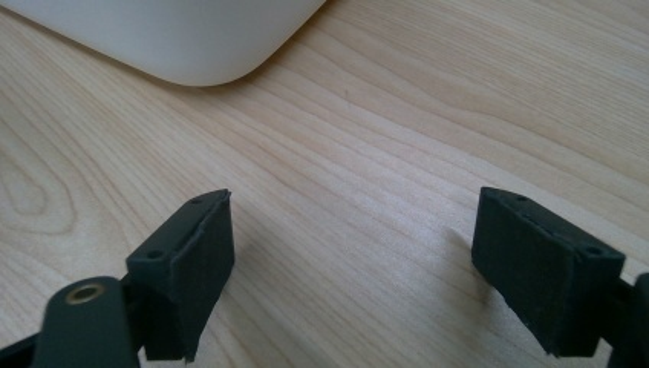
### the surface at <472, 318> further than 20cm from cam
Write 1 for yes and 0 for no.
0

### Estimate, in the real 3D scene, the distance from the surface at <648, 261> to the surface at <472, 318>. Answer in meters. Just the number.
0.064

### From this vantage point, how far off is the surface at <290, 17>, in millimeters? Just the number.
145

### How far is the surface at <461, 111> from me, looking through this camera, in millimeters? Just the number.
140

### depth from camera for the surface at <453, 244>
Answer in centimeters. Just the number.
11.3

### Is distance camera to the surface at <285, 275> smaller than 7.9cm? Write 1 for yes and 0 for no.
0

